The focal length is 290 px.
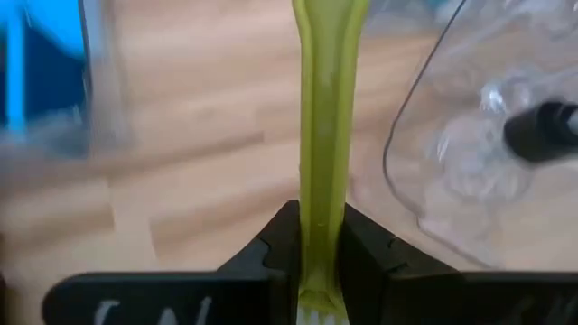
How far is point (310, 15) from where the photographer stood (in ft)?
0.23

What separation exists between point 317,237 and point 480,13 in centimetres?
44.4

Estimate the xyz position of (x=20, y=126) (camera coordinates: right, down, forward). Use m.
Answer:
(-0.198, -0.028, 0.212)

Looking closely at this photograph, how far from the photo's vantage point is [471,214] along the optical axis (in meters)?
0.31

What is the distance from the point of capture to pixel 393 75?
34.3cm

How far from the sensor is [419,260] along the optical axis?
0.06 m

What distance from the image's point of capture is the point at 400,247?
0.07m

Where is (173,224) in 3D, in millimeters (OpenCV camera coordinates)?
(-109, 55, 272)

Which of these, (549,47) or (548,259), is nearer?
(548,259)

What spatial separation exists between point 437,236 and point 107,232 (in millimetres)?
321

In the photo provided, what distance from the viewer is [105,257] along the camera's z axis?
0.844 ft

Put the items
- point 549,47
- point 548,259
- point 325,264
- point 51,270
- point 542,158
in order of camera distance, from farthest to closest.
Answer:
1. point 549,47
2. point 548,259
3. point 51,270
4. point 542,158
5. point 325,264

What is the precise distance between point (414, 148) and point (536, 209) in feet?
0.51

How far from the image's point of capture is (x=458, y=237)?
0.30 metres

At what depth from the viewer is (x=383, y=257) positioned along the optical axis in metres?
0.06

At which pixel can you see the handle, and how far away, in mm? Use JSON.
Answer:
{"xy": [327, 107], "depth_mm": 77}

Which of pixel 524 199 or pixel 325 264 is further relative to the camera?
pixel 524 199

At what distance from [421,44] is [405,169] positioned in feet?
0.54
